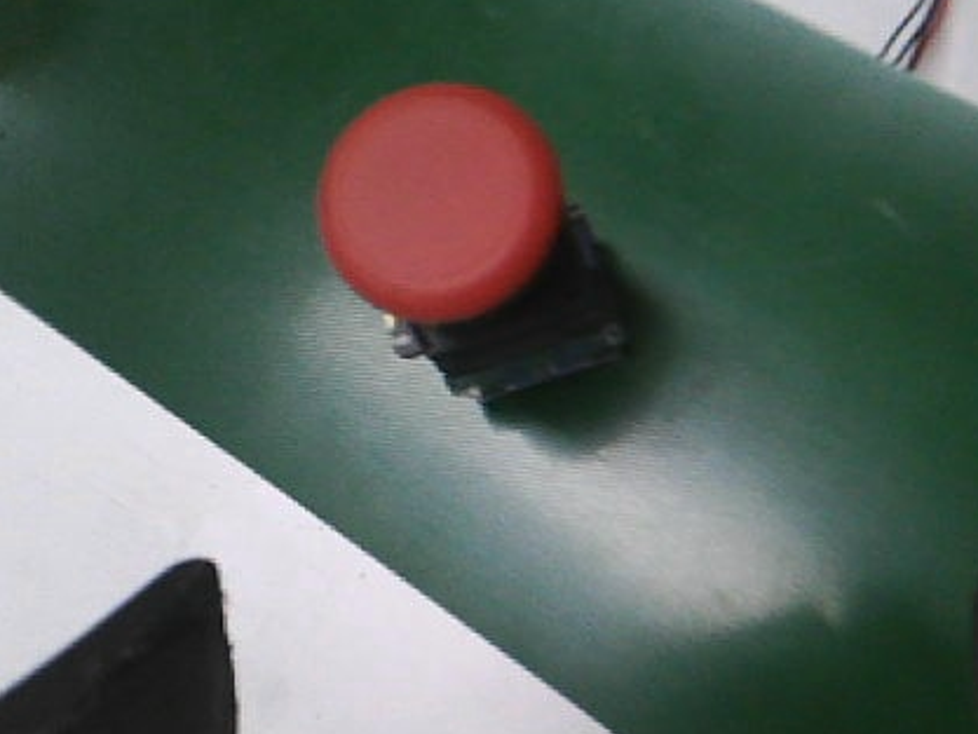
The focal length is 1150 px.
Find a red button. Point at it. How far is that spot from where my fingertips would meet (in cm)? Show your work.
Where the fingertips would meet: pixel (612, 632), depth ≈ 11.7 cm
Red button: pixel (439, 198), depth ≈ 15.6 cm
Forward = object depth - fingertip depth = 15.6 - 11.7 = 3.9 cm
Right of the fingertips ≈ -2.3 cm
Down from the fingertips ≈ -4.8 cm
Distance = √(forward² + right² + down²) = √(3.9² + (-2.3)² + (-4.8)²) = 6.6 cm
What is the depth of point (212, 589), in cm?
10.8
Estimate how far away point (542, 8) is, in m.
0.255
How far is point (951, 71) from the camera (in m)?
0.311
